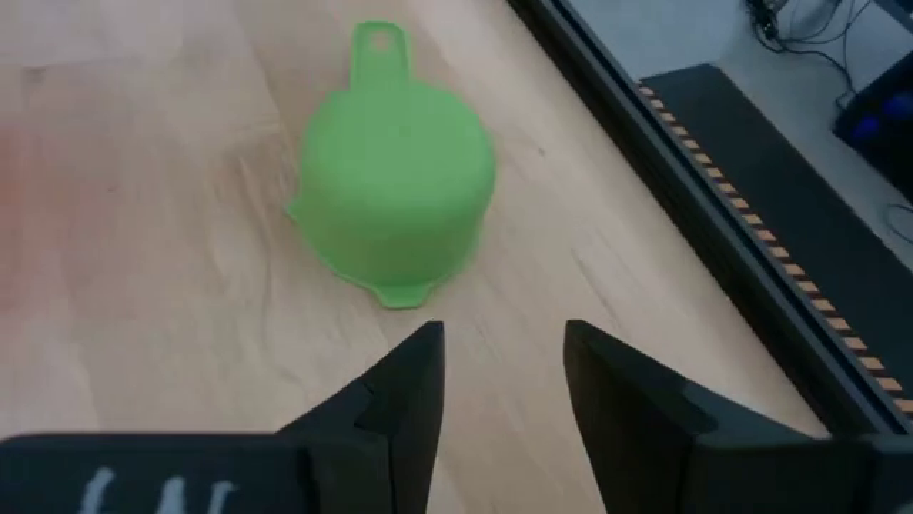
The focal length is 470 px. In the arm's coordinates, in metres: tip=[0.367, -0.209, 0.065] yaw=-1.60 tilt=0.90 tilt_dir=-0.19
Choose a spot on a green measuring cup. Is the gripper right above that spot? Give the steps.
Green measuring cup: pixel (388, 206)
Where the gripper would land: (449, 402)
Gap right in the image ≈ -0.029 m
Gap up in the image ≈ 0.051 m
Image right, in the arm's axes = (cos(yaw), sin(yaw)) = (cos(-1.60), sin(-1.60)) = (-0.029, -1.000)
Image up, in the arm's axes = (-sin(yaw), cos(yaw)) = (1.000, -0.029)
Move = gap right × image right + gap up × image up = -0.029 × (-0.029, -1.000) + 0.051 × (1.000, -0.029) = (0.052, 0.028) m
Goal = tip + move = (0.367, -0.209) + (0.052, 0.028) = (0.419, -0.181) m
Distance to move = √(0.052² + 0.028²) = 0.059 m
Lined up (within 0.02 m)? 0.059 ≥ 0.02, so no
